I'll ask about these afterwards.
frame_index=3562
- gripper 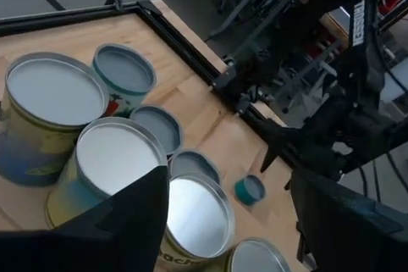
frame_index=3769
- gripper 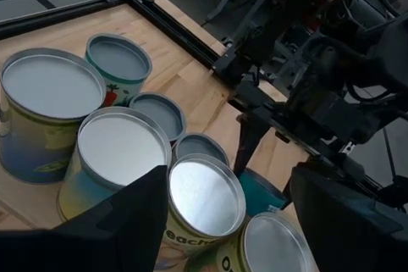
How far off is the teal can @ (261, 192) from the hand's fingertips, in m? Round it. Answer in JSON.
{"value_m": 0.22}
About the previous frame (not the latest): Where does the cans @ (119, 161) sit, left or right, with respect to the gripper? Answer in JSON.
{"value": "left"}
